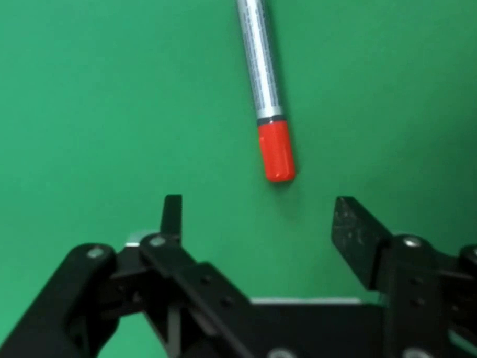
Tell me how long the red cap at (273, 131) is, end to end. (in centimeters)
approximately 3.8 centimetres
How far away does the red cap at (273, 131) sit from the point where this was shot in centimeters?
approximately 24.1 centimetres
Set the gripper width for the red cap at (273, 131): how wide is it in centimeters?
approximately 1.8 centimetres
